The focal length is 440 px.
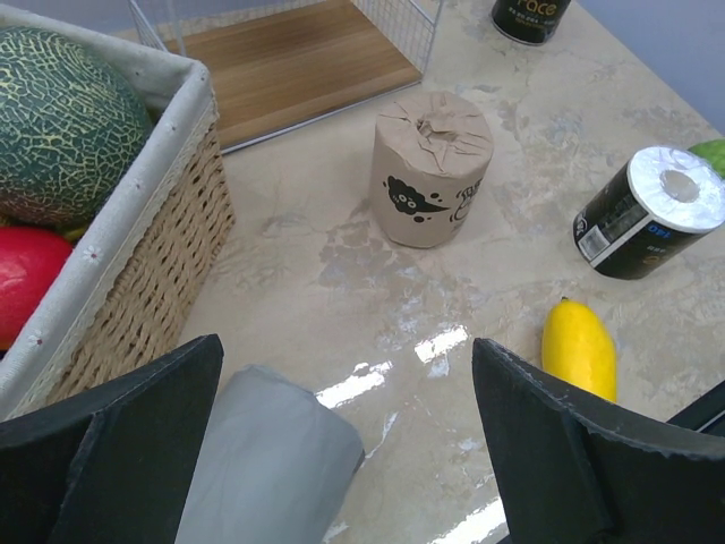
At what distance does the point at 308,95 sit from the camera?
1.744 feet

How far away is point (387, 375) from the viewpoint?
15.63 inches

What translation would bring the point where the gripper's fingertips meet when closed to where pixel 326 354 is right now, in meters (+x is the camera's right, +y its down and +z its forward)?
(-0.031, 0.046, 0.250)

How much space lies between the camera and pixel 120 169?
27.4cm

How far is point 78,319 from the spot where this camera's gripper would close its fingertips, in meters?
0.158

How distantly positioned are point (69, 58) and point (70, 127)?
4.5 centimetres

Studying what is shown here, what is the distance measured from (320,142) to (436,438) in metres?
0.344

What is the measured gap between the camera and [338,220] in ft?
1.534

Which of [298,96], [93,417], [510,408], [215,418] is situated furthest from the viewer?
[298,96]

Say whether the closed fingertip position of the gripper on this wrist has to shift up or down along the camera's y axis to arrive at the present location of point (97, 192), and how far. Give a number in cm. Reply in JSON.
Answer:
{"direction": "up", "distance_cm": 7.6}

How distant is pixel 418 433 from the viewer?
377mm

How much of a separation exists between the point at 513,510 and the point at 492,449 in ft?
0.063

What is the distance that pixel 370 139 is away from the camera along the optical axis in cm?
52.6

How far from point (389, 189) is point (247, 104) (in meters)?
0.222

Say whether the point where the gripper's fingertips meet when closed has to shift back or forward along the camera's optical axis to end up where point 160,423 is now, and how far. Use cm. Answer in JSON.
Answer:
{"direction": "back", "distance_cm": 4.5}

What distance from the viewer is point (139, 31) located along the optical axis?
517mm

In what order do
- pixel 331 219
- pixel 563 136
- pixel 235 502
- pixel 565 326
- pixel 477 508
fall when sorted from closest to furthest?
1. pixel 235 502
2. pixel 477 508
3. pixel 565 326
4. pixel 331 219
5. pixel 563 136

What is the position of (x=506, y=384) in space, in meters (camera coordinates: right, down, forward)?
(0.035, 0.028, 0.112)

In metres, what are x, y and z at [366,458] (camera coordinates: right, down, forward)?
(-0.003, 0.150, 0.362)

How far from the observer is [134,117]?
27.9 centimetres

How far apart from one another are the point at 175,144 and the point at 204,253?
135mm

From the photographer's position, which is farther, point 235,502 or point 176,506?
point 235,502

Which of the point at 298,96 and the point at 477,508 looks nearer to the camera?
the point at 477,508

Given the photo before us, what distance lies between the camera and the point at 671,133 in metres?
0.609

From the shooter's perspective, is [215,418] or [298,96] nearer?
[215,418]

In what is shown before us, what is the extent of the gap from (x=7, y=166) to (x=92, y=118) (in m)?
0.051

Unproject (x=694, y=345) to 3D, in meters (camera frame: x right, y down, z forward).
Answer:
(0.339, 0.072, 0.455)
